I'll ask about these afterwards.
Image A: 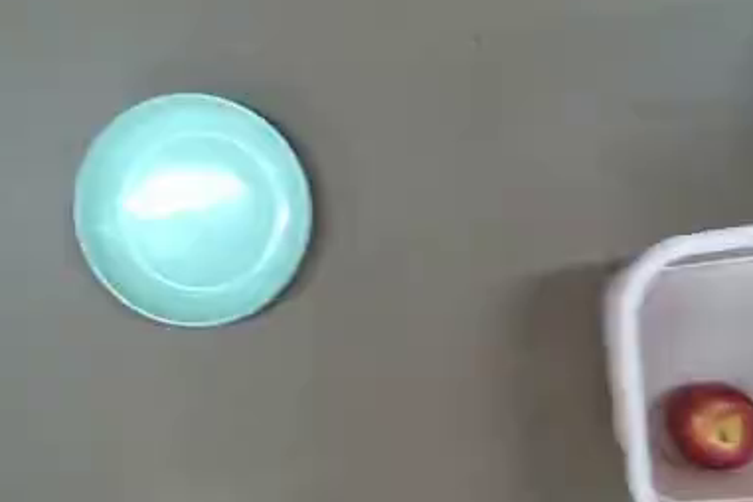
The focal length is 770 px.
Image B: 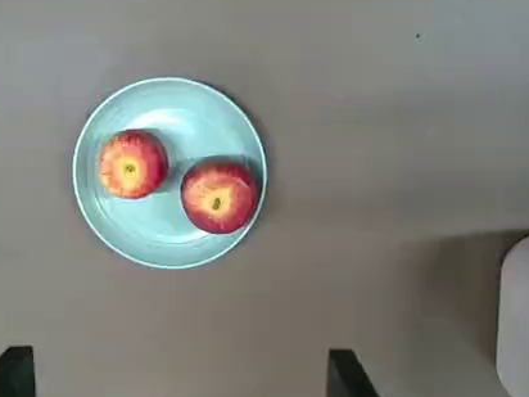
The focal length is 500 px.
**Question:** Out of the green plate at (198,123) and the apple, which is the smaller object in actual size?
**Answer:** apple

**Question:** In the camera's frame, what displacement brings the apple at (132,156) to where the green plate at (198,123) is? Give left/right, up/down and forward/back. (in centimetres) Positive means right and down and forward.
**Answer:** [6.0, -3.7, 4.9]

